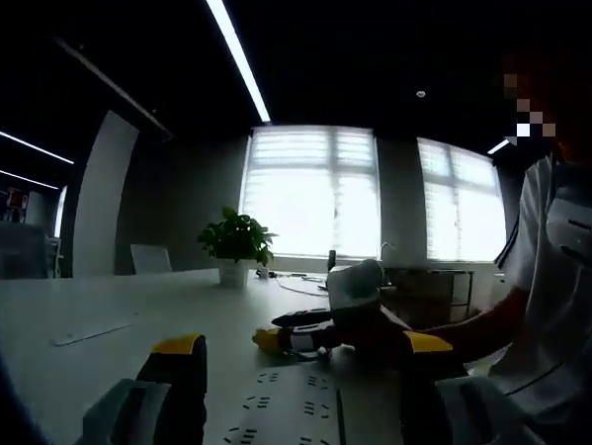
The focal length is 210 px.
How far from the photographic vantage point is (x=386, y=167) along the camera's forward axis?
2388mm

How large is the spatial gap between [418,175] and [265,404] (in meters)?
2.836

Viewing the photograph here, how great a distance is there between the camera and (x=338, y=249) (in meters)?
2.345

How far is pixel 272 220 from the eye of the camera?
2.484 metres

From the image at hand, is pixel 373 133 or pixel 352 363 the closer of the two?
pixel 352 363

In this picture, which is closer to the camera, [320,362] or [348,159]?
[320,362]

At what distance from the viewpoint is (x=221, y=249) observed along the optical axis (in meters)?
0.883

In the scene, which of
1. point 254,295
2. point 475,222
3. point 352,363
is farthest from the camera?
point 475,222

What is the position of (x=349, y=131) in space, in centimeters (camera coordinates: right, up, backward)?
(71.4, 125.6, -258.7)

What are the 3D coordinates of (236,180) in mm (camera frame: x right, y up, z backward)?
(-745, 537, -2528)

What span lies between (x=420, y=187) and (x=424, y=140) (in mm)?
756

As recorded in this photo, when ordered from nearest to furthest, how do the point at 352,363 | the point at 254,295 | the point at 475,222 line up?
the point at 352,363 → the point at 254,295 → the point at 475,222

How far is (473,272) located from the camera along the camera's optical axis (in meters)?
1.872

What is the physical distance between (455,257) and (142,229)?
4.381 m

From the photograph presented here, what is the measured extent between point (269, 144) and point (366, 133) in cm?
132.4

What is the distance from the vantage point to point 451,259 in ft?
6.904

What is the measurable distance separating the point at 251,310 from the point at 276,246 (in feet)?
6.226

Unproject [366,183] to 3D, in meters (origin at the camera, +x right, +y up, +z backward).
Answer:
(0.861, 0.493, -2.450)

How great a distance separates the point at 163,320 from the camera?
13.42 inches

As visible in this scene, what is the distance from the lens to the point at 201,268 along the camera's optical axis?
2.353 metres

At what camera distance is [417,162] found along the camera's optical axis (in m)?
2.355

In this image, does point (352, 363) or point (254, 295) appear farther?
point (254, 295)

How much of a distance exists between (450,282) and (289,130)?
111.63 inches
